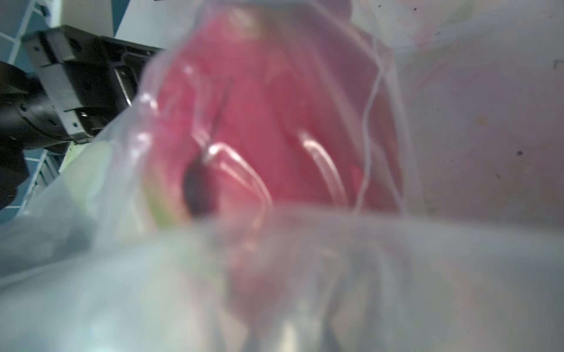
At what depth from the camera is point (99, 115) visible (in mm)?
154

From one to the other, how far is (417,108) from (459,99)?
30mm

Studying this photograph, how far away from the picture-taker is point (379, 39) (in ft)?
0.64

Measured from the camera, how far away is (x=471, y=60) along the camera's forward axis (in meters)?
0.17

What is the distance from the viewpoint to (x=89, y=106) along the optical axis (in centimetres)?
14.4

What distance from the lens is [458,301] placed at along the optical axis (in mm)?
150

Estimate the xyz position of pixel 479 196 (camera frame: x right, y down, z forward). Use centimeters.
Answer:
(15.0, 1.0, 15.3)

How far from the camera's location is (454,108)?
0.17 meters

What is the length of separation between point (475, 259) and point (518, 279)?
0.03 metres

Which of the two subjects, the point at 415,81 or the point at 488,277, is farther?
the point at 415,81

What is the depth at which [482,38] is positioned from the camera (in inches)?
6.45

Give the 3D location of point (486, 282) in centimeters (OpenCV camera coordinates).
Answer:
(14.8, 6.8, 14.5)

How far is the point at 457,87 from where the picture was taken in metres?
0.17

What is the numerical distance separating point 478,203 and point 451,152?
1.61 inches

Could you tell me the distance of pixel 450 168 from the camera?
16.2 cm

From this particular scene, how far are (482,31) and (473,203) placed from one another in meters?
0.13

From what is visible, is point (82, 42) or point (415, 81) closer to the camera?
point (82, 42)

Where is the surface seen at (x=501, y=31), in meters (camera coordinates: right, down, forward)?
(0.175, -0.114, 0.160)

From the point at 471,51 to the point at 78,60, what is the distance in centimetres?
30.3

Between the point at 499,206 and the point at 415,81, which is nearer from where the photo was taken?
the point at 499,206
